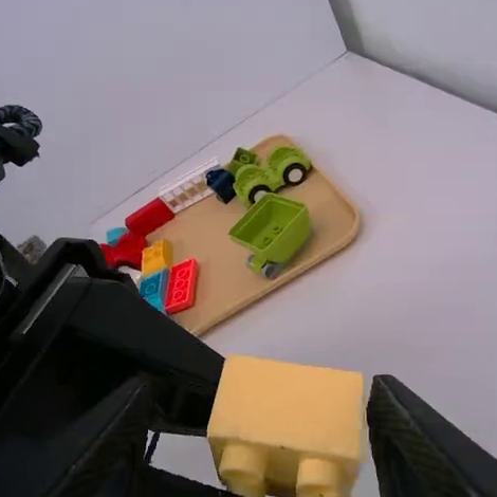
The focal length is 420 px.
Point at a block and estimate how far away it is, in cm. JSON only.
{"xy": [287, 407], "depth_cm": 8.9}
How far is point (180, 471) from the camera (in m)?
0.326
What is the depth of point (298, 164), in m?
0.490
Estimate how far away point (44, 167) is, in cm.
66.8
